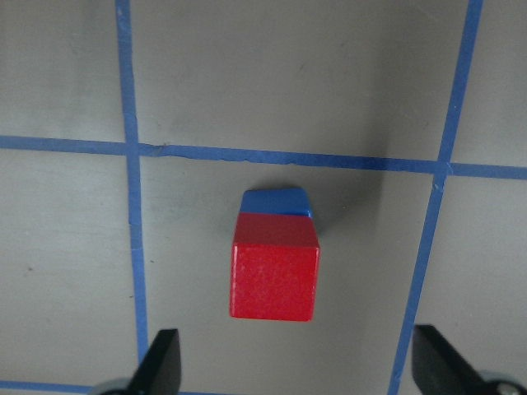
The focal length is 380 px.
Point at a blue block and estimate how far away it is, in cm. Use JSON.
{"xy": [286, 202], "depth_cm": 29.8}
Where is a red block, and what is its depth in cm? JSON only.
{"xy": [275, 247], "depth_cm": 22.4}
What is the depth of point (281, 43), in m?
0.297
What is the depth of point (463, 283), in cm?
36.2
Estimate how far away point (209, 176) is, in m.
0.330
